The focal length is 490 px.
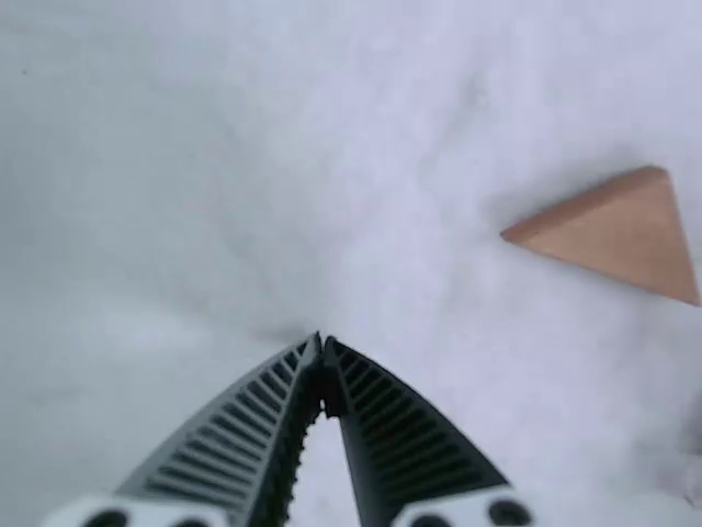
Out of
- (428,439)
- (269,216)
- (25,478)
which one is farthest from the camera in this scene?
(25,478)

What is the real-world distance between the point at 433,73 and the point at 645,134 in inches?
1.85

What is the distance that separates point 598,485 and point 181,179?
141mm

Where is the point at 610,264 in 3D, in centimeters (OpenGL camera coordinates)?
(5.6, 0.0, -10.8)

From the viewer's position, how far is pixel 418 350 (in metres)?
0.127

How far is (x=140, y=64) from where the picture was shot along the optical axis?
0.101m

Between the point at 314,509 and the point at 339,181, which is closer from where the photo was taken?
the point at 339,181

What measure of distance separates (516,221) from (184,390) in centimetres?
9.5

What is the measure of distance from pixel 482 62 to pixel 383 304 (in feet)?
0.190

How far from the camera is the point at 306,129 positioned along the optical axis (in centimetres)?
10.6

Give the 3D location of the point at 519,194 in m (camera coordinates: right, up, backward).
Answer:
(0.037, 0.016, -0.111)

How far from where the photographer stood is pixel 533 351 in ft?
0.416

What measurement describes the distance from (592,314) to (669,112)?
4.8 centimetres

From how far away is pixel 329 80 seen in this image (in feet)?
0.334

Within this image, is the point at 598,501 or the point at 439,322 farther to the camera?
the point at 598,501

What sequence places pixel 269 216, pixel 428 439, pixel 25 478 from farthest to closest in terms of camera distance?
pixel 25 478 > pixel 269 216 > pixel 428 439

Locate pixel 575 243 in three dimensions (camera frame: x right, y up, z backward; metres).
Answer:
(0.048, 0.005, -0.107)

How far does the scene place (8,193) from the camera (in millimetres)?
113

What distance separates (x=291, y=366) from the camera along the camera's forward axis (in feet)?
0.373

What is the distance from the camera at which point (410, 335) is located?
0.410 ft

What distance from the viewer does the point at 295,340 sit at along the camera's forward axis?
126 mm
